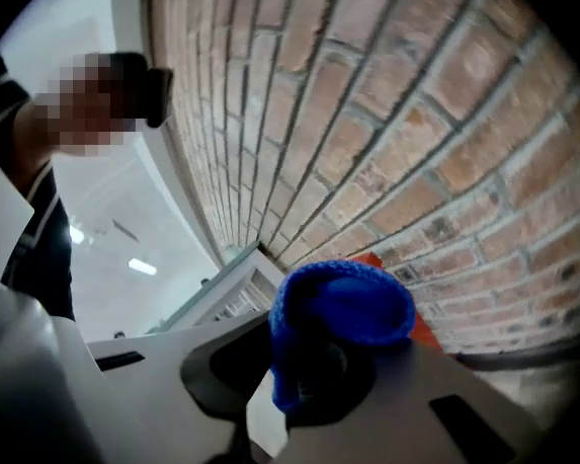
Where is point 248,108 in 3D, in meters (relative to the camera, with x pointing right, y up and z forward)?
(-0.079, 0.245, 0.249)

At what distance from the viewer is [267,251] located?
641 mm

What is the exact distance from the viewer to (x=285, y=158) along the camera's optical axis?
27.7 centimetres

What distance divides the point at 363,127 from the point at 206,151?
50.7 cm

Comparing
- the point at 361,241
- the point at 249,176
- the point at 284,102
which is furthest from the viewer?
the point at 249,176

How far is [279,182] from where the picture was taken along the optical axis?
33.2 centimetres

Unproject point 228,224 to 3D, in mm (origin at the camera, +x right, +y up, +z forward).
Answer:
(-339, 42, 799)

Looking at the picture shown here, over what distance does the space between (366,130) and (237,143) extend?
300mm

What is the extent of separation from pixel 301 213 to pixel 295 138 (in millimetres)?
163

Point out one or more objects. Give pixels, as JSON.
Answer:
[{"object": "cloth", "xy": [345, 323]}, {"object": "brick wall", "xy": [410, 126]}, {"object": "person", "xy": [26, 176]}, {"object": "red box", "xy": [426, 331]}]

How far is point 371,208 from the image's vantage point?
22.6 cm

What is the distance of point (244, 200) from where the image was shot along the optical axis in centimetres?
49.4

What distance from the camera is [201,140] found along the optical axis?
435mm

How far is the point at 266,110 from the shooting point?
23.0cm

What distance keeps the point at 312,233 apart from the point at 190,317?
0.517 m

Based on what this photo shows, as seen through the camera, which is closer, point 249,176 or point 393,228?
point 393,228

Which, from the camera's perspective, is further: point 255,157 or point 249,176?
point 249,176

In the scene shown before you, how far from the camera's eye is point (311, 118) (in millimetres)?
196
